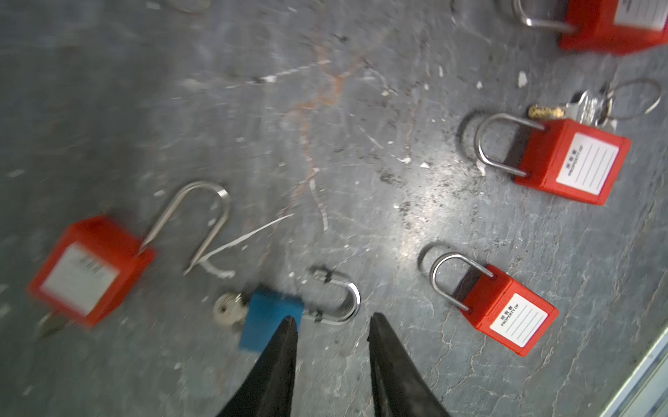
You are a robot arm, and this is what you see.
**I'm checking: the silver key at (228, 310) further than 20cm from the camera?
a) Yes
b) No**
b

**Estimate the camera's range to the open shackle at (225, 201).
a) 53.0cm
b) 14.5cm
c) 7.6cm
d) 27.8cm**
b

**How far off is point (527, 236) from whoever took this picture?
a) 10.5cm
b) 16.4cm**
b

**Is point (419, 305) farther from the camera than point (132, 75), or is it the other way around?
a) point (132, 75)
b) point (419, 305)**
b

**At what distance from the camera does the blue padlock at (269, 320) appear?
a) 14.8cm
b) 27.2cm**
a

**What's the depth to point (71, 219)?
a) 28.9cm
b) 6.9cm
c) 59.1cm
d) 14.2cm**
d

